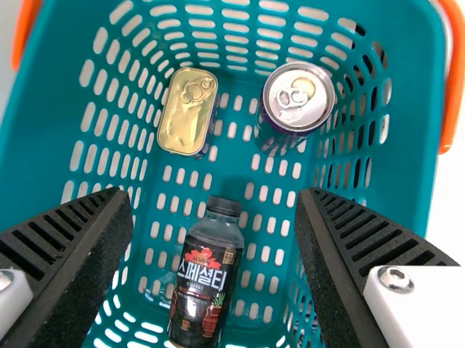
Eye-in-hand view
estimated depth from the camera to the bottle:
0.294 metres
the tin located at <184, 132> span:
0.101 metres
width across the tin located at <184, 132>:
0.059 metres
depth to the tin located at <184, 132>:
0.323 metres
